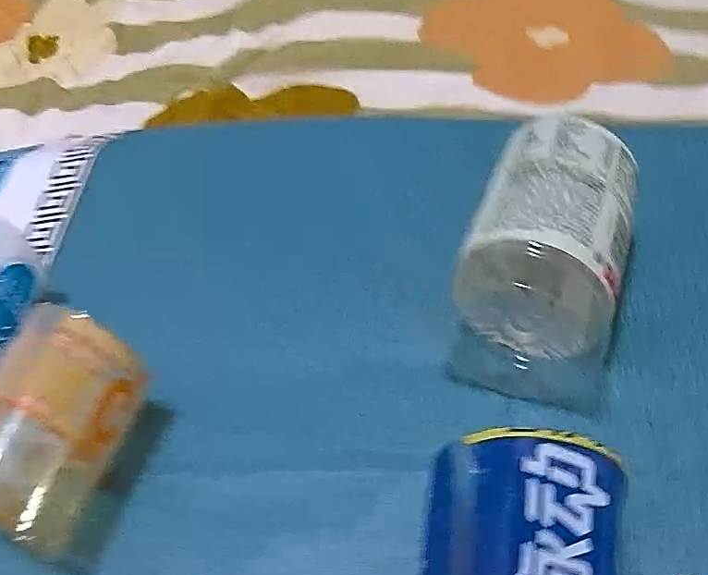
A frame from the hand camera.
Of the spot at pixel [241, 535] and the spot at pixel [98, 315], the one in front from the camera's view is the spot at pixel [241, 535].
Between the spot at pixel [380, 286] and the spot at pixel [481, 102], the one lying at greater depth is the spot at pixel [481, 102].
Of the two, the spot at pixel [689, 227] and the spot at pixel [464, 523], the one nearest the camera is the spot at pixel [464, 523].
